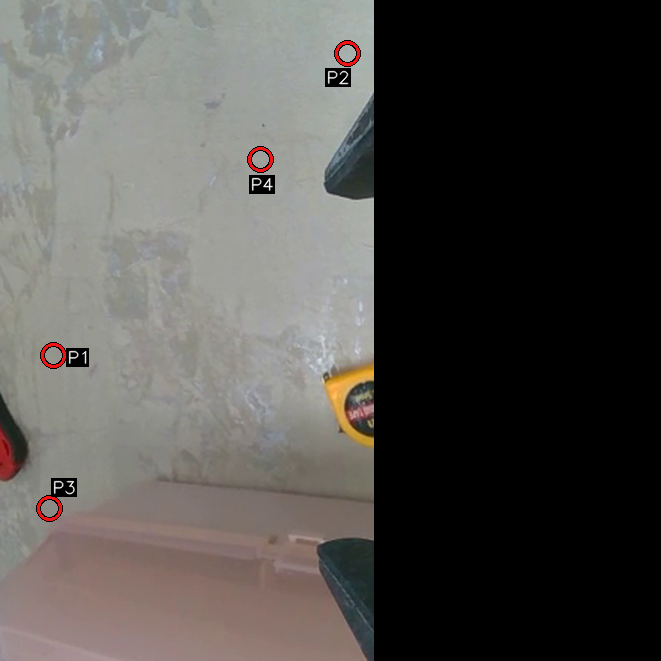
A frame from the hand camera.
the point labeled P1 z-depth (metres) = 0.58
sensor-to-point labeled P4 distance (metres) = 0.46
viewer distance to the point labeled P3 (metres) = 0.62
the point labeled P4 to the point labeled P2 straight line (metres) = 0.09
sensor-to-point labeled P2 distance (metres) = 0.41
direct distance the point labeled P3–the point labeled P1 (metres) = 0.15
